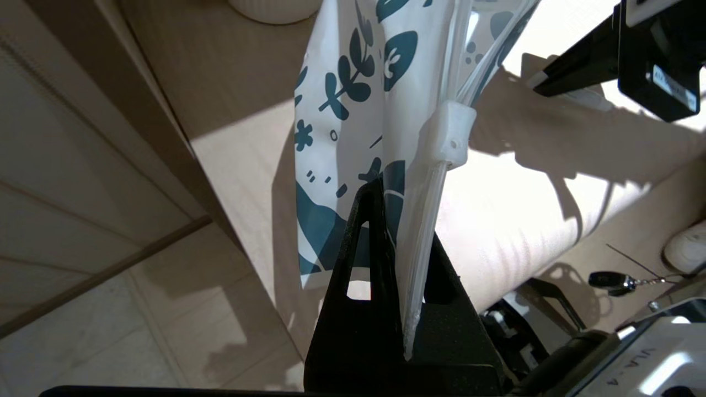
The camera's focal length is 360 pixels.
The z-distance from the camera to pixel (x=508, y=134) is 11.6 inches.
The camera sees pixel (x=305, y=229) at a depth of 5.5 inches.
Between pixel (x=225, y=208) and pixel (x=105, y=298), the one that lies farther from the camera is pixel (x=105, y=298).
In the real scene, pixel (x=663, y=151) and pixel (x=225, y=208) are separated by 14.8 inches, point to point.
